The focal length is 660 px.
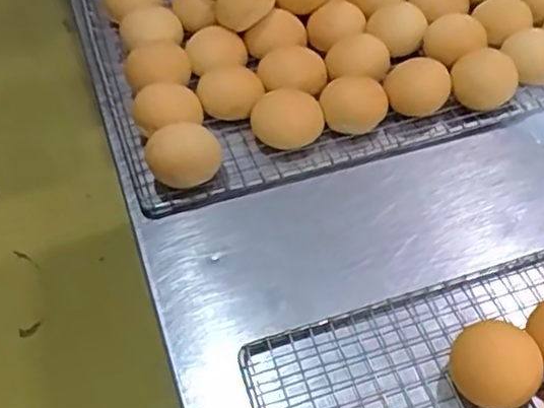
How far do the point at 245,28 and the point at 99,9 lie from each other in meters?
0.216

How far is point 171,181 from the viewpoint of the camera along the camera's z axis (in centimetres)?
72.3

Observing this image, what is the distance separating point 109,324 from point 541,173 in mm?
1373

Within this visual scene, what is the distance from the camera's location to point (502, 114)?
2.502 ft

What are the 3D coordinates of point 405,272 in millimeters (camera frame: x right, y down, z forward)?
(131, 67, 637)

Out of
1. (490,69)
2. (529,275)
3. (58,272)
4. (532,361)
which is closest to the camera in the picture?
(532,361)

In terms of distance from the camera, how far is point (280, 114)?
2.536 feet

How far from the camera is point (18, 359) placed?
1.848 meters

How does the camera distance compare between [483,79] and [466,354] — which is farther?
[483,79]

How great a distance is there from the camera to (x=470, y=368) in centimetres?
53.0

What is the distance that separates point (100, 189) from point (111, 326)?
0.395 metres

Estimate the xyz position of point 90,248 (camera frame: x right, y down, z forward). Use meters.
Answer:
(-0.452, 0.116, 1.722)

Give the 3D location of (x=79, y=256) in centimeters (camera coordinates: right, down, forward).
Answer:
(-48.1, 13.6, 172.4)

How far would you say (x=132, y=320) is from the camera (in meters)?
1.823

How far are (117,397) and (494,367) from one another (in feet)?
5.109

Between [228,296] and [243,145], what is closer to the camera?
[228,296]

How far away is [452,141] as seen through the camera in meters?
0.756

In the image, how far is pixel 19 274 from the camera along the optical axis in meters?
1.810

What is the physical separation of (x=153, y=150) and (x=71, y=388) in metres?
1.357

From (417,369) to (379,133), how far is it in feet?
0.980

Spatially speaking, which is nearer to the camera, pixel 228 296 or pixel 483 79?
pixel 228 296

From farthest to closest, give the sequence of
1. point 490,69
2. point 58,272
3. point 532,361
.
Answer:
point 58,272 > point 490,69 > point 532,361

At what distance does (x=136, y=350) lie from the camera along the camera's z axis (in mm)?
1859
